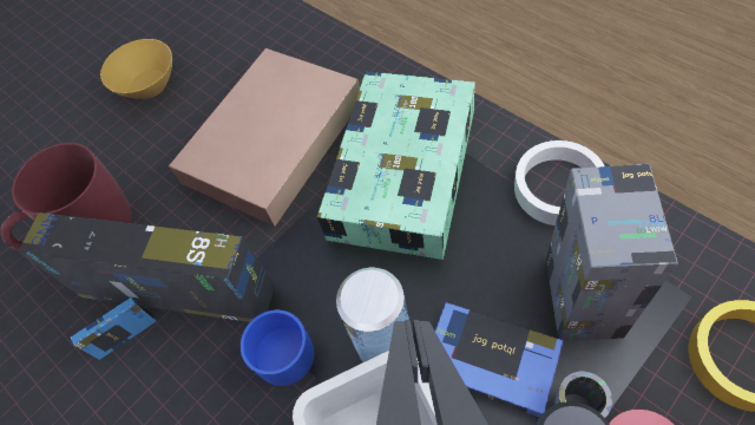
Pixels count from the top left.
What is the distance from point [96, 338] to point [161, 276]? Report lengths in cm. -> 11.2 centimetres
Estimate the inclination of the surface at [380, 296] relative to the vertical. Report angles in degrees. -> 90°
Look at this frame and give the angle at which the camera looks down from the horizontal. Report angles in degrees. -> 59°
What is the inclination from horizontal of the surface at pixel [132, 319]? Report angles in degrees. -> 90°
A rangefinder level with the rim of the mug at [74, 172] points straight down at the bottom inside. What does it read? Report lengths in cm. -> 9.3 centimetres
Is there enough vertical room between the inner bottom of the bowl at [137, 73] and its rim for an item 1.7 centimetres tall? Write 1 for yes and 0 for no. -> 1
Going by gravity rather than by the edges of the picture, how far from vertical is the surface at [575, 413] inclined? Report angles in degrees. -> 89°
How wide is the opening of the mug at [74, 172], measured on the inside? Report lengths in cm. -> 8.5 centimetres
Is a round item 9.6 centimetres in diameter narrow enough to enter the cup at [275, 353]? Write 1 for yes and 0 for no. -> 0
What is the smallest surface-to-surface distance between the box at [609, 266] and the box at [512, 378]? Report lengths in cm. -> 0.4 centimetres
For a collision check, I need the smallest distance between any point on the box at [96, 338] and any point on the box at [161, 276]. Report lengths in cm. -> 0.6 centimetres
